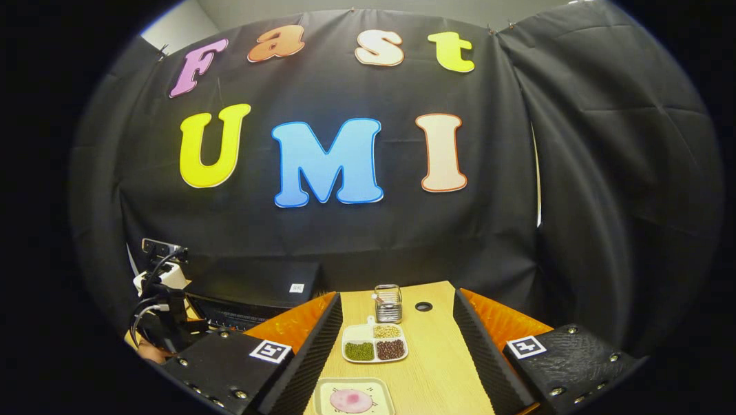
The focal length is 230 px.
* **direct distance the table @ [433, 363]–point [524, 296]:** 25 inches.
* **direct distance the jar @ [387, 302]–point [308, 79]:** 31 inches.
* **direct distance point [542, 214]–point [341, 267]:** 30 inches.
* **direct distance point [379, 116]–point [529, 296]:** 40 inches.
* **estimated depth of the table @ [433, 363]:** 14 inches.
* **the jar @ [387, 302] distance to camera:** 22 inches.
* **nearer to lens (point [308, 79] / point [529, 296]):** Point [308, 79].
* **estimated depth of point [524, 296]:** 28 inches.
